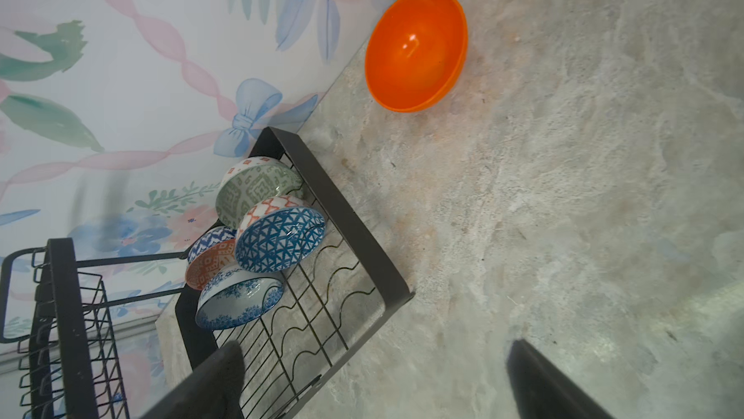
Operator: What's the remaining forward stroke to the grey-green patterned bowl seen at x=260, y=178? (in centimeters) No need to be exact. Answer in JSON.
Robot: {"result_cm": 27}
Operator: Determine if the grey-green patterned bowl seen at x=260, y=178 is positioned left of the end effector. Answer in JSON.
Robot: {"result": true}
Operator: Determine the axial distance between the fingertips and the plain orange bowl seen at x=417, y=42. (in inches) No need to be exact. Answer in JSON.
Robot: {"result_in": 11}
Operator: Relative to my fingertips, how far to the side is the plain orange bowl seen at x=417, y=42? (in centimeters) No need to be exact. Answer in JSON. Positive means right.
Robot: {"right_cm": 5}
